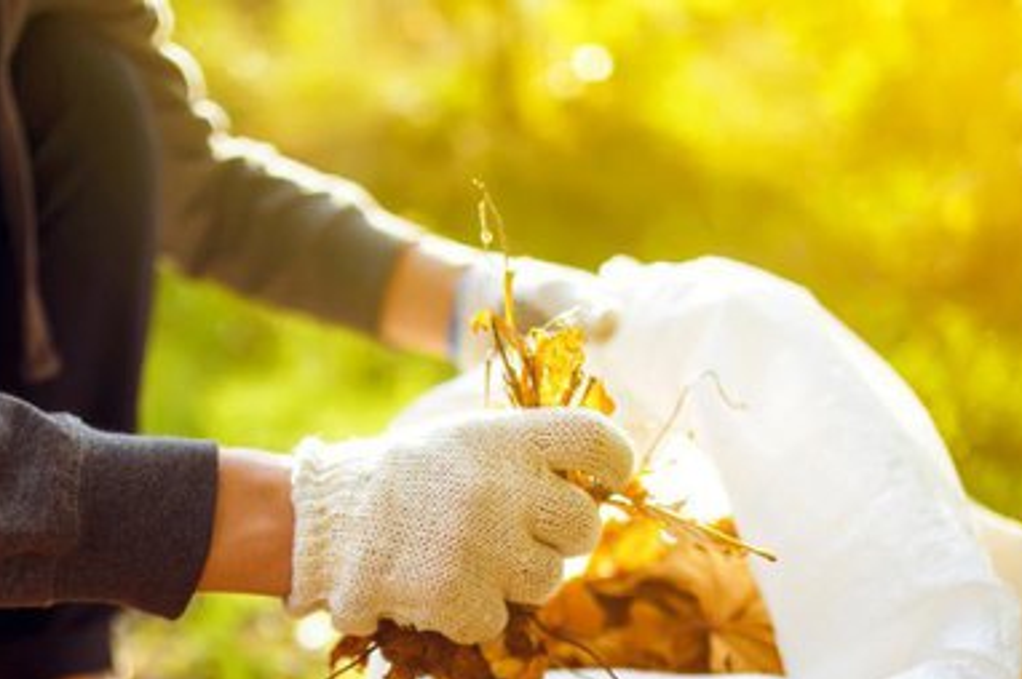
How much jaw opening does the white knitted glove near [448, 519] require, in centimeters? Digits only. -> 11.3
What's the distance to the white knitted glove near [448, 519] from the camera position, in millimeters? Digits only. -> 1266
